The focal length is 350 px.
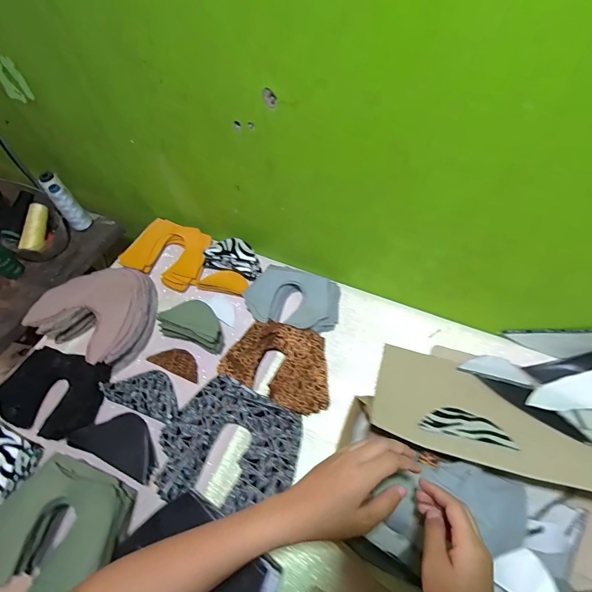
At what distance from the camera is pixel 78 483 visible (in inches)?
18.58

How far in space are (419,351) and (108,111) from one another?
695mm

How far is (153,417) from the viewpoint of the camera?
566mm

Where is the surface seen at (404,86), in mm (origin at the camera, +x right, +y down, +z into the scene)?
(114, -219, 363)

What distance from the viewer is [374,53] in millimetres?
356

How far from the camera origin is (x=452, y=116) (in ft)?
1.206

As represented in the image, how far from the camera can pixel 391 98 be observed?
1.236 feet

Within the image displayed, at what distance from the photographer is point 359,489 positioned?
0.319 m

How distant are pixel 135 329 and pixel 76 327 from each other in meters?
0.125

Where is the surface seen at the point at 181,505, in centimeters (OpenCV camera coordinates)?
(-15.2, 27.9, 46.3)

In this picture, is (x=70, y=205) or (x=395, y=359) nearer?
(x=395, y=359)

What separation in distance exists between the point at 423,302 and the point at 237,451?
0.402 meters

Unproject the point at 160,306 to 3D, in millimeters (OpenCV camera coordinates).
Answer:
(-263, 20, 673)

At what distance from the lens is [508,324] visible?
1.834ft

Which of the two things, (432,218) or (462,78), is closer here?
(462,78)

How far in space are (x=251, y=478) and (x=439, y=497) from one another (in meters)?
0.252

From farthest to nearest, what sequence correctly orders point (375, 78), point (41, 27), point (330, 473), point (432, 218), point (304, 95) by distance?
point (41, 27) → point (432, 218) → point (304, 95) → point (375, 78) → point (330, 473)

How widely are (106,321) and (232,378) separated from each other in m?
0.253

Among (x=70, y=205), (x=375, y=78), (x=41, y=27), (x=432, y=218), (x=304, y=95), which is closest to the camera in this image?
(x=375, y=78)

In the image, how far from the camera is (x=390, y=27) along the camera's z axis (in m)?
0.333

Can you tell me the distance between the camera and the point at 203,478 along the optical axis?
516 mm

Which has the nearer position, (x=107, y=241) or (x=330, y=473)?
(x=330, y=473)

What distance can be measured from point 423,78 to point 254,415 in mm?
476
